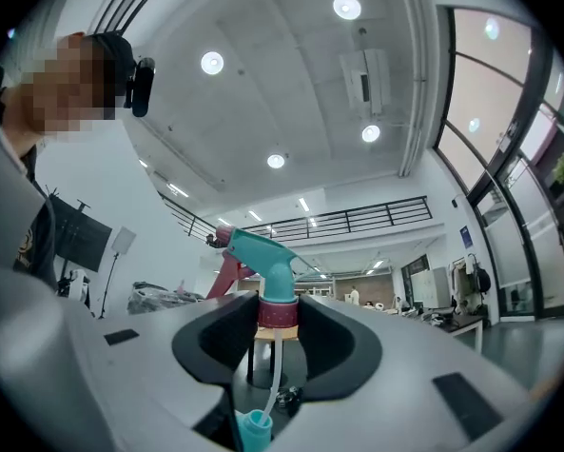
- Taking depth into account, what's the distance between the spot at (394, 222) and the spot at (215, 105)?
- 5.95 meters.
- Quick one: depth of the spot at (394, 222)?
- 3.47 meters.
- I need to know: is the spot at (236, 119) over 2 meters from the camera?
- Yes.
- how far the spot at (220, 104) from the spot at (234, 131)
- 0.91 meters.
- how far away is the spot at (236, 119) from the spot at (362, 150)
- 4.10 meters.
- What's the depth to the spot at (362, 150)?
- 4.10 meters.
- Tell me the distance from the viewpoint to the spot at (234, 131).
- 3.74 meters.
